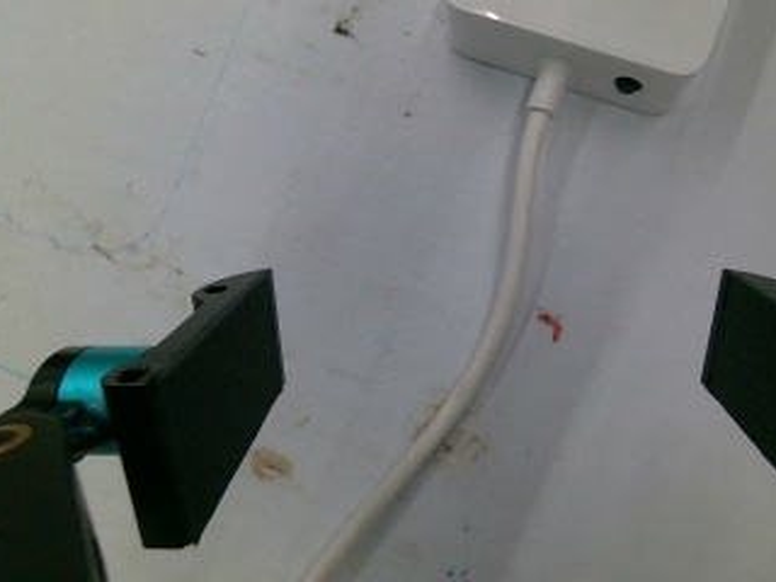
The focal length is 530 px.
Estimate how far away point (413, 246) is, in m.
0.19
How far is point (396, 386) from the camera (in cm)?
18.8
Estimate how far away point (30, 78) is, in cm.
21.2
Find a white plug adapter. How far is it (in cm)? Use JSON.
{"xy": [634, 44], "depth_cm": 15.9}
